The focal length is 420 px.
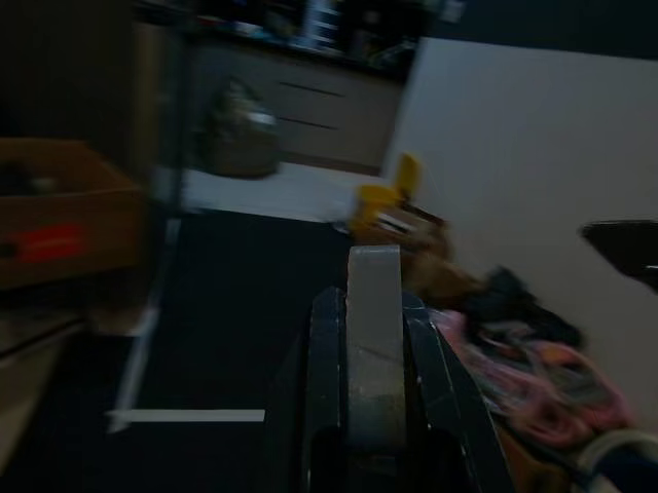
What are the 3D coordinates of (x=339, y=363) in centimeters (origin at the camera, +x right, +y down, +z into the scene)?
(0.1, 2.2, 7.7)

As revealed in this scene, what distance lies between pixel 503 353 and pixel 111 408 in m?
0.968

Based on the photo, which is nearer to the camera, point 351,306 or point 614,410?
point 351,306

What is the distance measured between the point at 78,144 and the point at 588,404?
4.266 ft

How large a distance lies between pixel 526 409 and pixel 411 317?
0.955 meters

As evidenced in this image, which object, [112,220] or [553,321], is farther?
[553,321]

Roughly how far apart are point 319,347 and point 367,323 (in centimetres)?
1.2

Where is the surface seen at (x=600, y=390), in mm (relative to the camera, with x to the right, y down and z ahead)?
(609, 339, 956)

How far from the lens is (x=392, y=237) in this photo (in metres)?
1.577

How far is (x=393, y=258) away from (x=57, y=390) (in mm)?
1209

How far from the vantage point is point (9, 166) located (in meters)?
0.801

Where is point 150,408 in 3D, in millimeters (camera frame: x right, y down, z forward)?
(-455, 409, 1033)

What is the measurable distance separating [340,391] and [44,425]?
114.8 centimetres

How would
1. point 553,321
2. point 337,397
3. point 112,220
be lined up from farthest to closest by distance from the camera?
point 553,321
point 112,220
point 337,397

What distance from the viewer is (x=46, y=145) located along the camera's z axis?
927mm

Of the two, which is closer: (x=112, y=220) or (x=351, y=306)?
(x=351, y=306)

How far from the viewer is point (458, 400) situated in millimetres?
69

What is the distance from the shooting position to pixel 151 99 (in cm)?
104.3

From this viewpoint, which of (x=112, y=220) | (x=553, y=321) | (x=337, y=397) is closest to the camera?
(x=337, y=397)

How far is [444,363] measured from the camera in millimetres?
76

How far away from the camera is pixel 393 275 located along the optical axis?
0.092 metres

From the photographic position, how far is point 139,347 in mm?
1202

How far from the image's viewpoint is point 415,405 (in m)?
0.071
